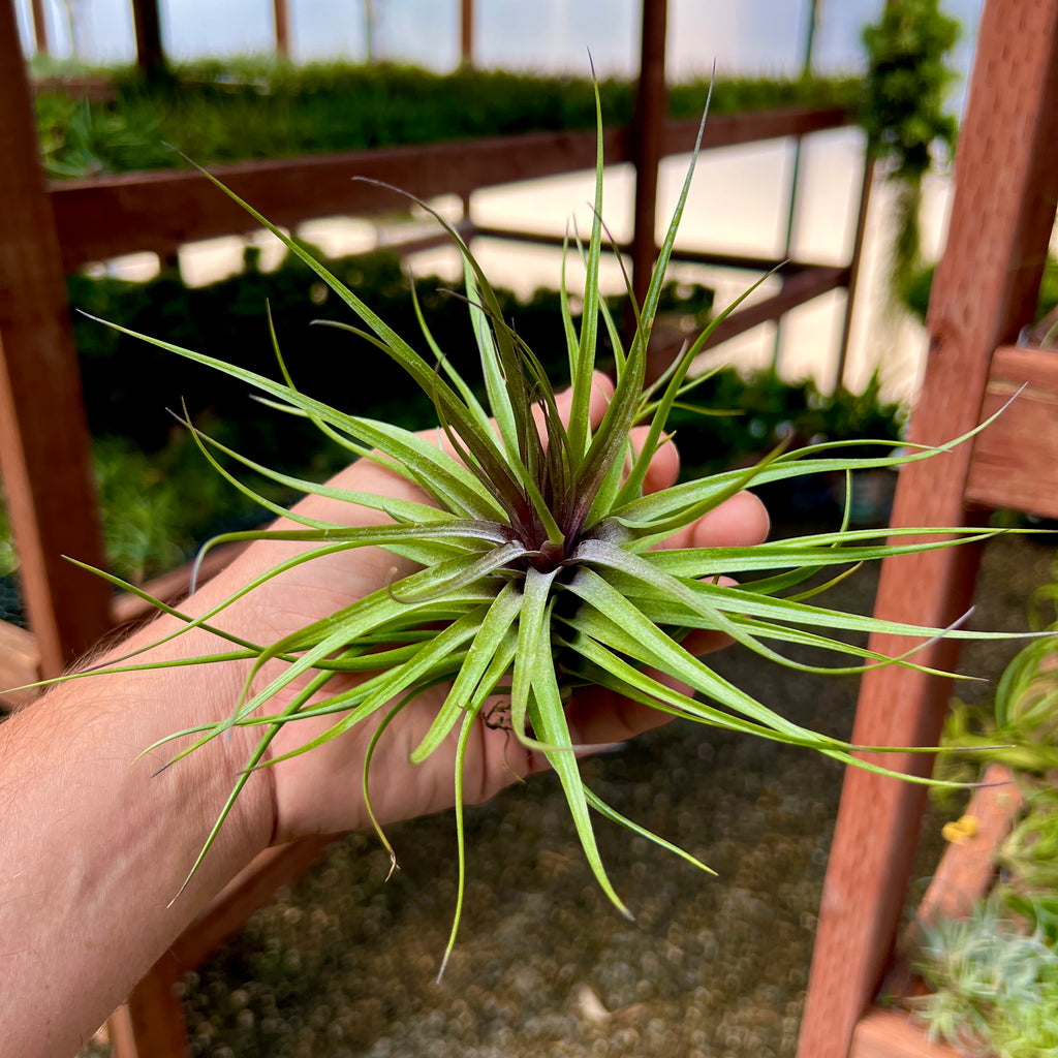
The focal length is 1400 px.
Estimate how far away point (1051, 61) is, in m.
0.40
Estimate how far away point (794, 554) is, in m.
0.37
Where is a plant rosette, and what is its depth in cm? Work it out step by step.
Position in the image: (538, 553)
Edge pixels: (114, 578), (983, 533)
Span in pixels = √((983 - 114)² + (578 - 533)²) = 870 px
True span ≈ 23.0 cm
Depth = focal length · true span / span in pixels = 1400 · 23.0 / 870 = 37.0 cm
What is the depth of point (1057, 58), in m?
0.40
